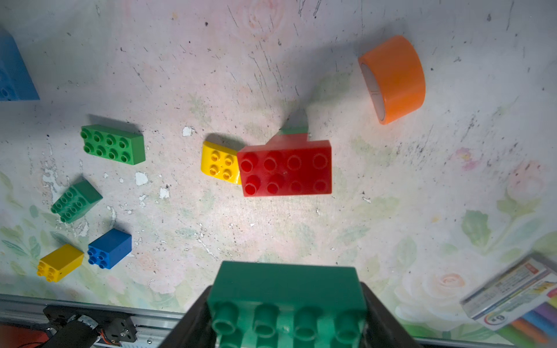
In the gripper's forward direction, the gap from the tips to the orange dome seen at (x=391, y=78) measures 0.113 metres.
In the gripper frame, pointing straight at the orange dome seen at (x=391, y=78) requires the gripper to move up.
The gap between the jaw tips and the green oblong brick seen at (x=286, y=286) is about 0.016 metres.
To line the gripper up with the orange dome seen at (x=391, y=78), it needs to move 0.087 metres right.
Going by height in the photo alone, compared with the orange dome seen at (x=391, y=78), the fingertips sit lower.
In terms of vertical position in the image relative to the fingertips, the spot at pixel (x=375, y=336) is further down.
